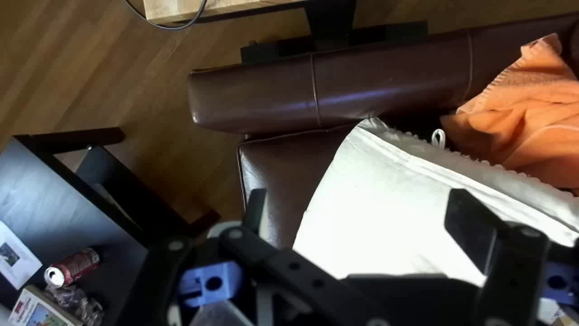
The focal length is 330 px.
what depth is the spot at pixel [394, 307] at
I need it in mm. 85 mm
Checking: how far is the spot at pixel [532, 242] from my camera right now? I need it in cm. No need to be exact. 11 cm
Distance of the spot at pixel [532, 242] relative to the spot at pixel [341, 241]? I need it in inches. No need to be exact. 20 in
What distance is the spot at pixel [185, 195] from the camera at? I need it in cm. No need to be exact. 139 cm
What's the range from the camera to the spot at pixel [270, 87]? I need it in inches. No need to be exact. 24 in
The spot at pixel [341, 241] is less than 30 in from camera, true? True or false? true
